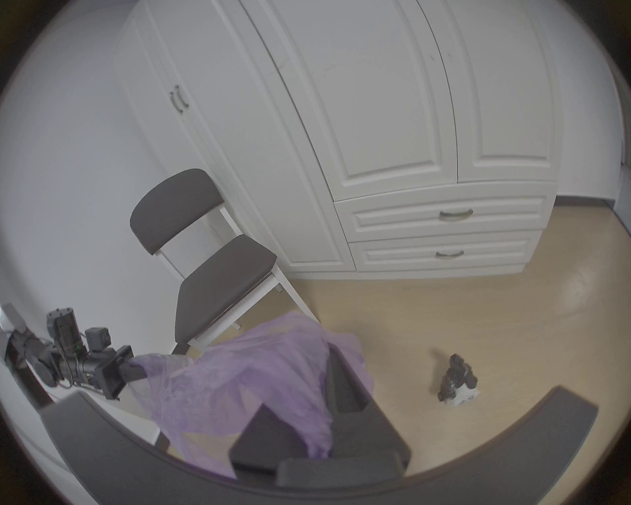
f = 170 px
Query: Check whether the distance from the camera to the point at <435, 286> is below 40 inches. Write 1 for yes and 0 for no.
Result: 1
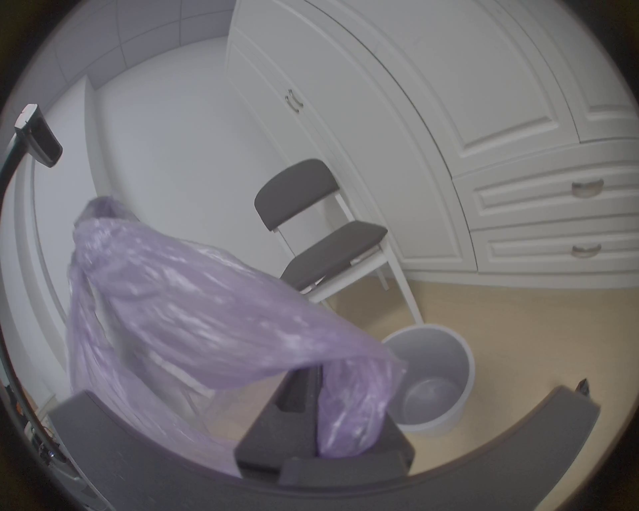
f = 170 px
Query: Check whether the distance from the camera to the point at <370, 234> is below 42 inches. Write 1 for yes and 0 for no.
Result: 1
